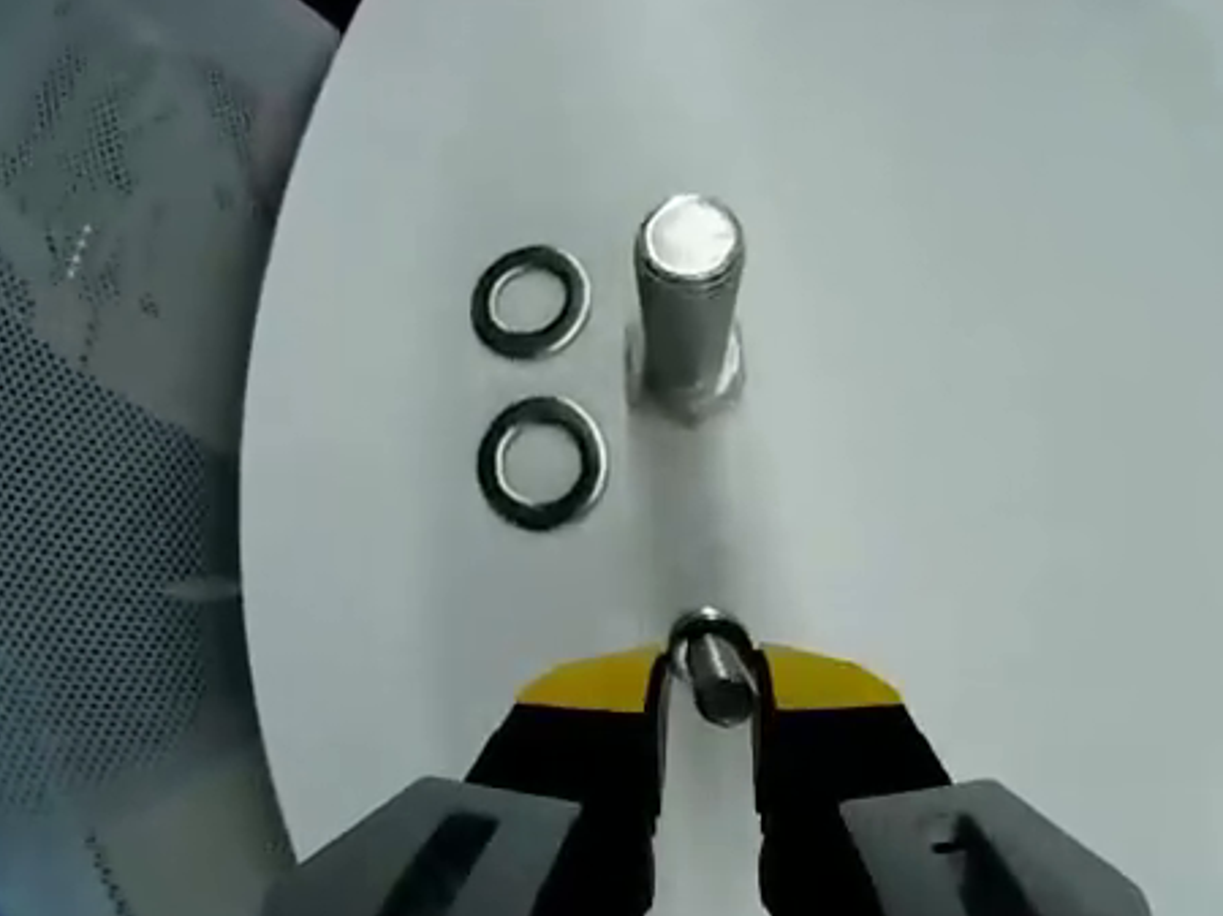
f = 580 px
What's the camera depth reading for the upright threaded steel stud seen at (x=688, y=311)?
A) 25.7 cm
B) 41.1 cm
C) 16.1 cm
D) 10.1 cm
D) 10.1 cm
Looking at the picture, what's the actual width of the upright threaded steel stud seen at (x=688, y=311)?
A) 3.3 cm
B) 6.2 cm
C) 1.7 cm
C) 1.7 cm
Where along the depth axis is the small silver steel washer seen at (x=713, y=670), counting from the camera?
A) 17.8 cm
B) 11.6 cm
B) 11.6 cm
